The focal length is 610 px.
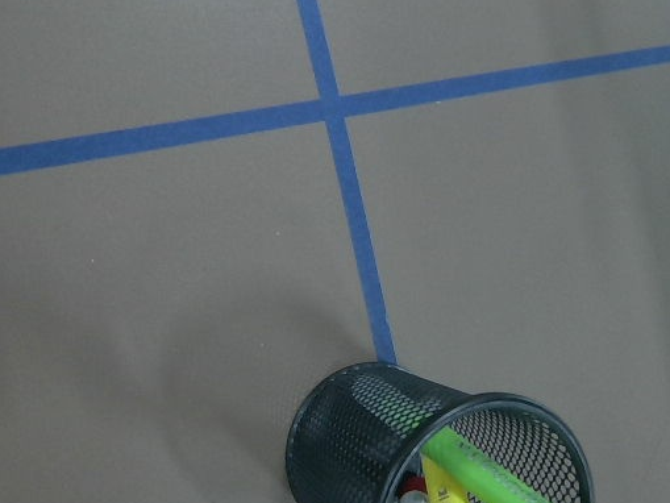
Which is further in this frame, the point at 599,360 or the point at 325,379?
the point at 599,360

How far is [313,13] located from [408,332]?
0.157 meters

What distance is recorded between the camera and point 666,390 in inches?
14.61

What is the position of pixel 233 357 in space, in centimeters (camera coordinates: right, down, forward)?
(-4.5, 4.7, 26.8)

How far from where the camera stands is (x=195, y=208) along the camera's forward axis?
0.263 metres

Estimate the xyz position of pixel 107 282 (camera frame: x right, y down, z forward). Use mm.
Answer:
(-93, 13, 249)

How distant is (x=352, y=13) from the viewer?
29.2cm

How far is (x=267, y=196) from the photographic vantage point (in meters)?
0.275

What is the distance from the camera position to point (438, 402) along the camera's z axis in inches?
8.77

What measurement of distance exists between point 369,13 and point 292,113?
0.209 feet

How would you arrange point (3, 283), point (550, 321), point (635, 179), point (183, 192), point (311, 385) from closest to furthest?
point (3, 283) < point (183, 192) < point (311, 385) < point (550, 321) < point (635, 179)

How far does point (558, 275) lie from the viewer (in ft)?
1.113

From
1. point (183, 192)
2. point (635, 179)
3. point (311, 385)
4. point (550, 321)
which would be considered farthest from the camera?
point (635, 179)

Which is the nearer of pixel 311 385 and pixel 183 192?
pixel 183 192

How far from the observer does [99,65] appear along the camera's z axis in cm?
24.9

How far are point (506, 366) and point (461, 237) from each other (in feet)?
0.244

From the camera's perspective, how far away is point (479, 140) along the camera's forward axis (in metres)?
0.320

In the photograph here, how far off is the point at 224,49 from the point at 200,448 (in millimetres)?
173

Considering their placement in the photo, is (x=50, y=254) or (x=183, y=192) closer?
(x=50, y=254)

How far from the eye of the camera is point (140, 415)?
0.253 metres

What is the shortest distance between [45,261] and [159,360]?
2.37 inches

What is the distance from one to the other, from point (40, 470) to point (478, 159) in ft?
0.810

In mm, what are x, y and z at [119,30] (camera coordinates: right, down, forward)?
(-88, -90, 252)
